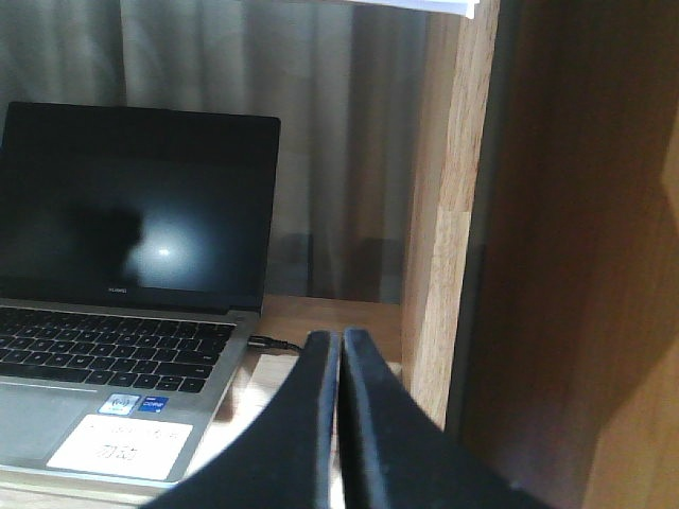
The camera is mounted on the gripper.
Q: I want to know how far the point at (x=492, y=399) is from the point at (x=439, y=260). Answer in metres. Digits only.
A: 0.473
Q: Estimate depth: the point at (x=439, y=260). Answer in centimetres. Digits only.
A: 28.0
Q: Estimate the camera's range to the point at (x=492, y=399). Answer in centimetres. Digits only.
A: 68.6
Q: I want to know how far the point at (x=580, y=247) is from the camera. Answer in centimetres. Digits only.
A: 45.4
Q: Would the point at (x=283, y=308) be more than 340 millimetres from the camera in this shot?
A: Yes
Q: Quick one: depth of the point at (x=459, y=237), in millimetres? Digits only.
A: 278
